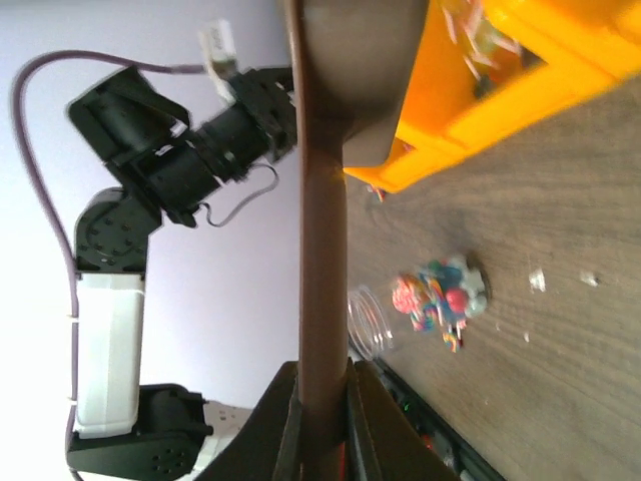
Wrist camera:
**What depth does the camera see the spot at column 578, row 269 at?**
25.7 centimeters.

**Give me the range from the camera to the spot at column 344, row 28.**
7.0 centimeters.

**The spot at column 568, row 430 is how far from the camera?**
31.0 centimeters.

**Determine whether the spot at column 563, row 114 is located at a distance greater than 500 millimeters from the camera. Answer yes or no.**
No.

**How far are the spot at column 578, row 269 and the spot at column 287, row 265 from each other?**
61.1 centimeters.

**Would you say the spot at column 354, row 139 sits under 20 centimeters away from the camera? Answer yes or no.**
Yes.

